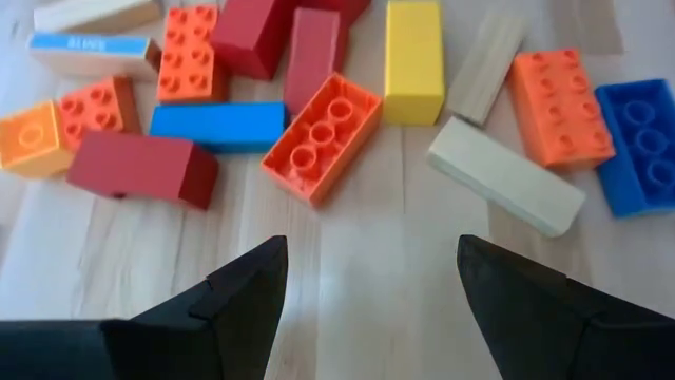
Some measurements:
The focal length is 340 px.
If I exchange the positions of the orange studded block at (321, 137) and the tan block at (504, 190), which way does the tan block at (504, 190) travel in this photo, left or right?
left
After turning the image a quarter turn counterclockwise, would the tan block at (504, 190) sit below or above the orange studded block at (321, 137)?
above
